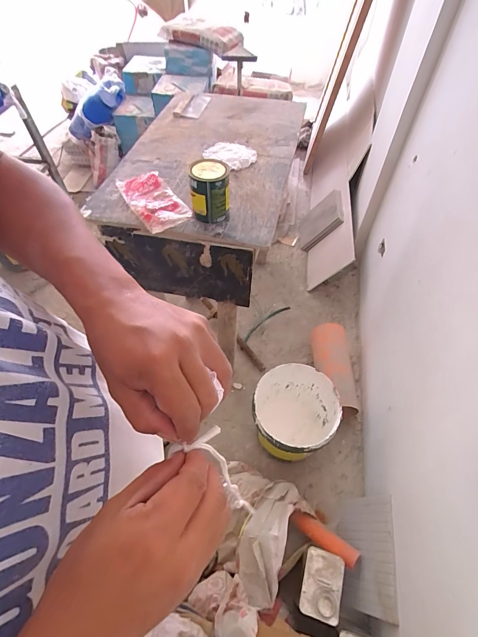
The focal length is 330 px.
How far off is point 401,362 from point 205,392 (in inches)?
41.93

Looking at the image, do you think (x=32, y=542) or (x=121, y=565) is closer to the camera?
(x=121, y=565)

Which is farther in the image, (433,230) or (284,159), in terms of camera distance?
(433,230)

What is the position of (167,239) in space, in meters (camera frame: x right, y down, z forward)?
(-0.194, -0.214, 0.898)

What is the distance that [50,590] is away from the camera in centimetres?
19.5

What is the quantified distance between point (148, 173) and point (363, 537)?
1.349 m

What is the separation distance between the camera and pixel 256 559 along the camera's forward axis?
3.209 ft

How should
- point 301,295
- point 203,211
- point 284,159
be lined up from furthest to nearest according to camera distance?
1. point 301,295
2. point 284,159
3. point 203,211

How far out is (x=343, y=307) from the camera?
181.6cm

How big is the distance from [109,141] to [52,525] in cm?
255.4

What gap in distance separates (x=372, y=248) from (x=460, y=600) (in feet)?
4.298

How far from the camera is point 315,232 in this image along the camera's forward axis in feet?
6.690

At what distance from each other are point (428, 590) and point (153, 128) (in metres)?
1.727

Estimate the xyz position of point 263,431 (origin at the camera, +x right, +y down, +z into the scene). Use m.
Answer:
(0.084, 0.383, 1.122)

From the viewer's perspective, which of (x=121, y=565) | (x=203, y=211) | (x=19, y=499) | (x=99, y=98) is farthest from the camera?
(x=99, y=98)

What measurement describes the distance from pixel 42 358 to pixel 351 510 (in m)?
1.229

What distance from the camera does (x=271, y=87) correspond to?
2.097 metres

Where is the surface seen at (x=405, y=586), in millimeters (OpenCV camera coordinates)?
(474, 759, 938)

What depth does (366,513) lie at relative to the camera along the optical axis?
3.574 feet

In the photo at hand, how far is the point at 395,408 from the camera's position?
1.130 meters

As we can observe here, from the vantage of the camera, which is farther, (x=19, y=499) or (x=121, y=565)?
(x=19, y=499)

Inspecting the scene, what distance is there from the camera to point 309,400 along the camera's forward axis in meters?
1.387

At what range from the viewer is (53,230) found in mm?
309
